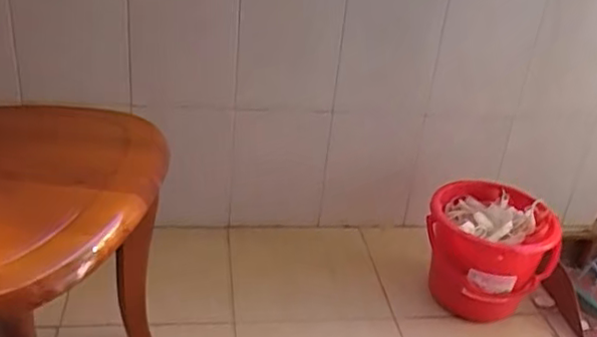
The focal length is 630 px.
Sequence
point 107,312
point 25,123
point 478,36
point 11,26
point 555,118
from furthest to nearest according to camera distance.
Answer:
point 555,118 → point 478,36 → point 11,26 → point 107,312 → point 25,123

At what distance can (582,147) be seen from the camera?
1452mm

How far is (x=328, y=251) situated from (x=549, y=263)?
42.8 cm

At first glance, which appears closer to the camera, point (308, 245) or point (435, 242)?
point (435, 242)

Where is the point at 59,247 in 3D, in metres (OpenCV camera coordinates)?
(-0.227, 0.075, 0.594)

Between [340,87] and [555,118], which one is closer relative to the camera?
[340,87]

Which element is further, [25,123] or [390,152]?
[390,152]

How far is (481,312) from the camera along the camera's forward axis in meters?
1.139

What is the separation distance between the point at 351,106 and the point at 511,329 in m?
0.535

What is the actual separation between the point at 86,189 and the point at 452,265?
67.1 centimetres

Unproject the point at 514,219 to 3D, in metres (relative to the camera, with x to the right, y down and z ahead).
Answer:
(0.390, 0.092, 1.130)

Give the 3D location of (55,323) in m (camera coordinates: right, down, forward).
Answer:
(-0.399, 0.255, 1.027)

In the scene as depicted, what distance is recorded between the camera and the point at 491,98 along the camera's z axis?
1382 millimetres

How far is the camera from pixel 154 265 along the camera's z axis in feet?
3.703

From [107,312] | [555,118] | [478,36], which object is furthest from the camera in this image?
[555,118]

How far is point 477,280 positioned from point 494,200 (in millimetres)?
184

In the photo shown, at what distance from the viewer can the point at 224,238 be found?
127.8cm

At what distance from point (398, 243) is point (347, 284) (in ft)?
0.536

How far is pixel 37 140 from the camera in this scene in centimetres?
75.4

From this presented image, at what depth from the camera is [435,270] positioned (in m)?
1.172

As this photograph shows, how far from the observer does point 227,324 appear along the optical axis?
3.682 ft

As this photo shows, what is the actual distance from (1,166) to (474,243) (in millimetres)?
726

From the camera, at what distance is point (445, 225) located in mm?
1098
